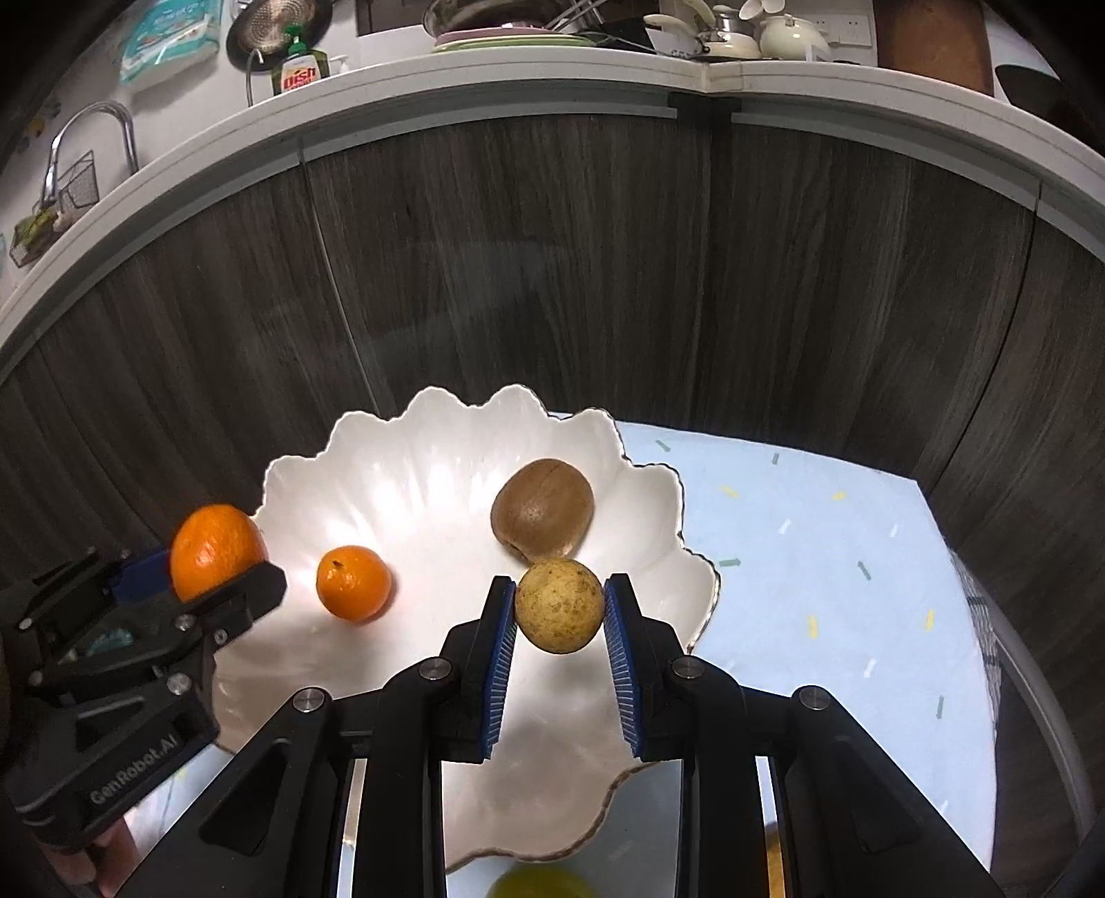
If this photo were mirrored left-to-right, would the kiwi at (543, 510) appear on the right or left of the smaller mandarin at (354, 578)?
left

Which way, right or left in the image, would the smaller mandarin at (354, 578) be shoved if the kiwi were pushed straight into it?
left

Does reaching the small yellowish speckled round fruit at (558, 599) with the camera take a longer move than reaching the smaller mandarin at (354, 578)?
no

Using a depth slice that isolates whichever of the small yellowish speckled round fruit at (558, 599) and the kiwi is nearer, would the slice exclude the kiwi?
yes

